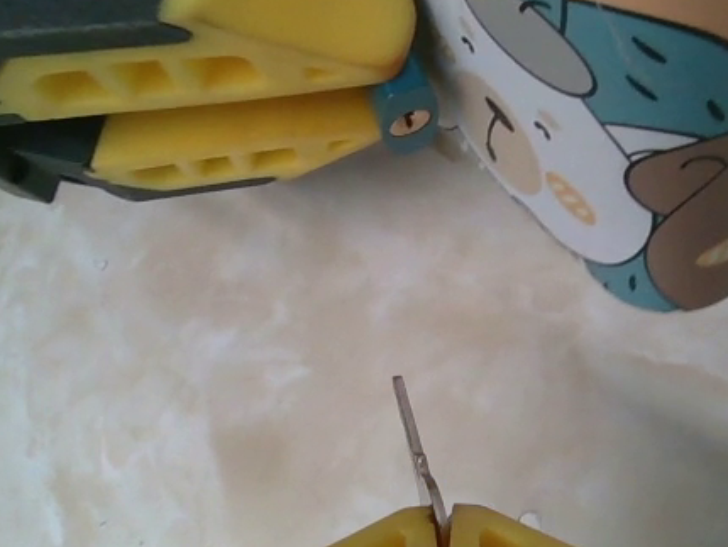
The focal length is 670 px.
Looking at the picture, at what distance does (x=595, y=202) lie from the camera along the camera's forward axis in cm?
9.0

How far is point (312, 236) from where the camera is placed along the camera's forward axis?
208 millimetres

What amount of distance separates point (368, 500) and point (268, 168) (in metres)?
0.081

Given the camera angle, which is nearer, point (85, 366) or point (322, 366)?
point (322, 366)

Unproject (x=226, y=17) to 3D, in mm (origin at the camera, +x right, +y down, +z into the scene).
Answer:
(-19, -35, 95)

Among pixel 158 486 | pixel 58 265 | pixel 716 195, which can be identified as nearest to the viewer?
pixel 716 195

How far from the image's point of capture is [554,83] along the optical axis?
0.280 ft

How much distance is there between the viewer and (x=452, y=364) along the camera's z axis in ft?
0.542

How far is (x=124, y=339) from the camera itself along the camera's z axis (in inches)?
8.85

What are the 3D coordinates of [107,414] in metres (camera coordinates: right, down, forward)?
(-0.079, 0.044, 0.213)

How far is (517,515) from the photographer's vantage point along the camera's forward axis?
0.463 feet

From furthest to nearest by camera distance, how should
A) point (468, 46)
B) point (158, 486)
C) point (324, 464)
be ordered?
point (158, 486)
point (324, 464)
point (468, 46)

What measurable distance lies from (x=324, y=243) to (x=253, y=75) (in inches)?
3.70

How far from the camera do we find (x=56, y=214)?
0.276m

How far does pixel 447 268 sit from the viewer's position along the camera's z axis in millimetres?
179

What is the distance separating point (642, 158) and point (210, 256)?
0.548 feet

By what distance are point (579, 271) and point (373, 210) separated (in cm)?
6.7

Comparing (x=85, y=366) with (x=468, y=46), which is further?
(x=85, y=366)

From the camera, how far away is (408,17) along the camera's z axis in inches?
4.45

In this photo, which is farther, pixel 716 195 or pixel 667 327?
pixel 667 327

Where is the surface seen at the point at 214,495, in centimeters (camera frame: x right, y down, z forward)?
(-4.0, 5.9, 18.1)

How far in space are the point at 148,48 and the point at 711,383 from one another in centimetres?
12.3

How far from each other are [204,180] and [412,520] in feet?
0.316
